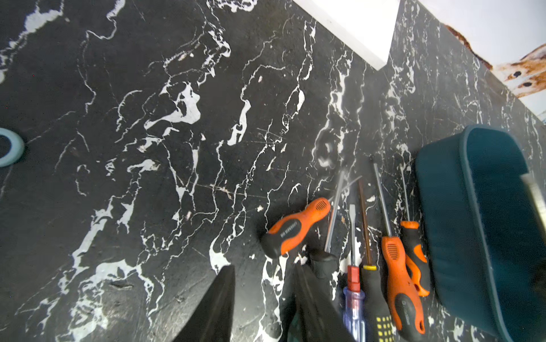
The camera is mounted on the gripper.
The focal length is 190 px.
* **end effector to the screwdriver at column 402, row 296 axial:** 7 cm
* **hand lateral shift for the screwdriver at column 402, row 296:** Right: 15 cm
